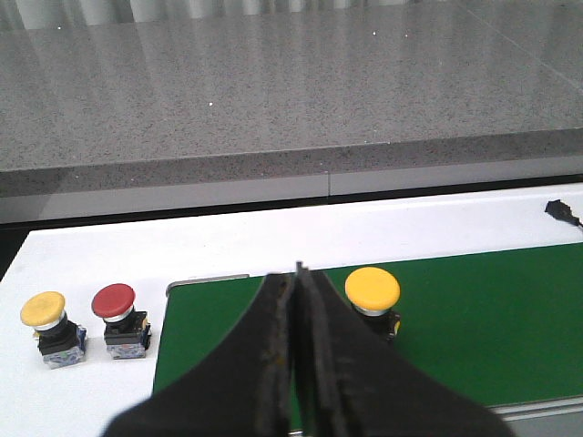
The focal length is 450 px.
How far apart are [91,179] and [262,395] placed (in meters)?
0.58

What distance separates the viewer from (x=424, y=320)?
15.12 inches

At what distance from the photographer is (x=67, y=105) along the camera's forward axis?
2.328 feet

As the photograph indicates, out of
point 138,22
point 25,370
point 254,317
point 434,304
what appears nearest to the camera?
point 254,317

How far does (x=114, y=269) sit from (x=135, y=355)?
0.14 metres

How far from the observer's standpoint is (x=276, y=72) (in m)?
0.77

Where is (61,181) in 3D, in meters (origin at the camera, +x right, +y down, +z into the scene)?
(-0.297, -0.021, 0.579)

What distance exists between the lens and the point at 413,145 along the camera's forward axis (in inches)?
22.59

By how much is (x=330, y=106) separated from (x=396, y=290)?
37.9 centimetres

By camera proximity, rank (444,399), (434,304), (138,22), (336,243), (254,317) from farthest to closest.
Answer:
1. (138,22)
2. (336,243)
3. (434,304)
4. (254,317)
5. (444,399)

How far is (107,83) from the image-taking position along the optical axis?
2.533 ft

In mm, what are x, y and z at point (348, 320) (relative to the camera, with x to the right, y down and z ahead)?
(11, 23, 86)

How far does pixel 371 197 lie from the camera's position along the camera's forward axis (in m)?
0.64

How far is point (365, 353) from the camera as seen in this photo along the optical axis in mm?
73

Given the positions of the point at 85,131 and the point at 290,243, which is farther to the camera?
the point at 85,131

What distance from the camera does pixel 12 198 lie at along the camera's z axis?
0.59 metres

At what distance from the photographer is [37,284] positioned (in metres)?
0.54

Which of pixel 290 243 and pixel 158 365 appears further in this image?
pixel 290 243

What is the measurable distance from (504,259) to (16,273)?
1.828 ft

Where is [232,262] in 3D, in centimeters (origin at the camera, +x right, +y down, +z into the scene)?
(-7.3, 7.9, 54.8)

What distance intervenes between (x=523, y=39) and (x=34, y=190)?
850mm

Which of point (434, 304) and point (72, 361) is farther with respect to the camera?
point (72, 361)

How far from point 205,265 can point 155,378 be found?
0.20m
